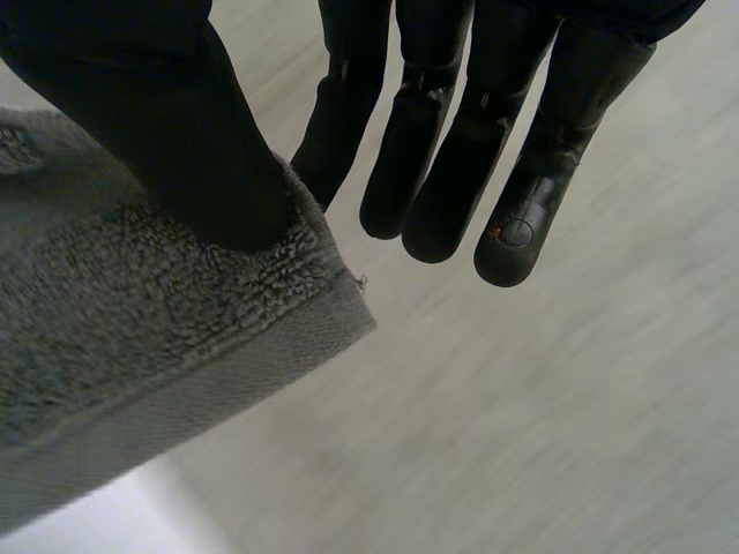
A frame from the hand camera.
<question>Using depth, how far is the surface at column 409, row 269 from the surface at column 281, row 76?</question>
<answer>11.2 in.</answer>
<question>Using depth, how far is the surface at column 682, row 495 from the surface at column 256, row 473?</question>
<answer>18.5 in.</answer>
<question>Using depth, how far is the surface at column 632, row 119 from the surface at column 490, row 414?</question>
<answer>14.7 in.</answer>
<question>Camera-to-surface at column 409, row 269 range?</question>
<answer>20.7 in.</answer>
